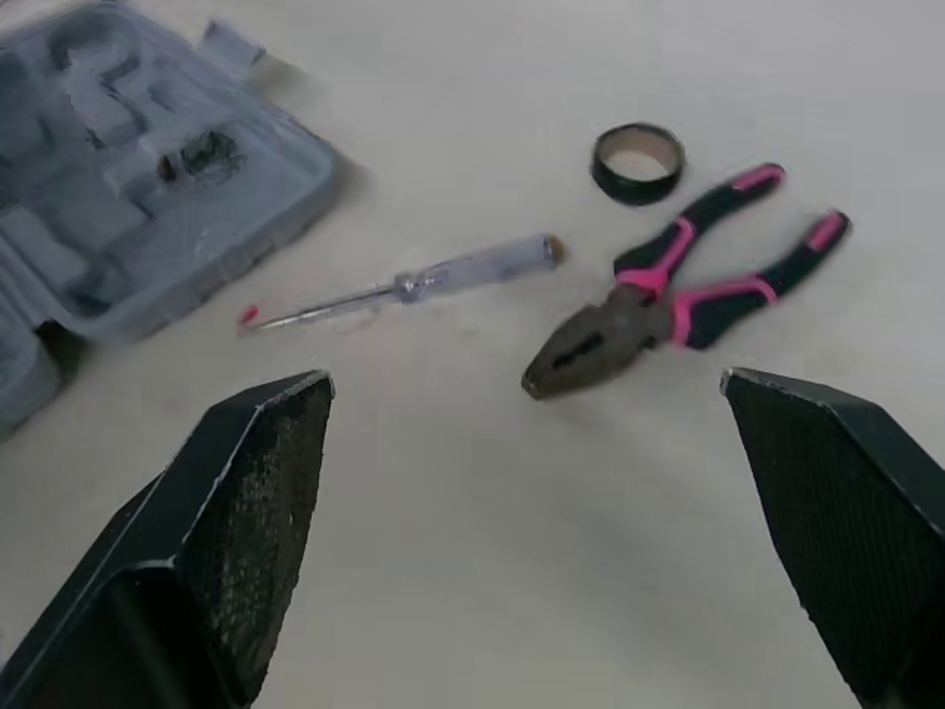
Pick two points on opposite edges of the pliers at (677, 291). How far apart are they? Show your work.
Real size ≈ 4.8 cm
Edge pixels: (643, 244), (714, 342)
Apparent size = sqrt((714 - 643)^2 + (342 - 244)^2) = 121 px
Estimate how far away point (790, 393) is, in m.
0.081
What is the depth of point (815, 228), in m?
0.237
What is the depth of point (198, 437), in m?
0.067
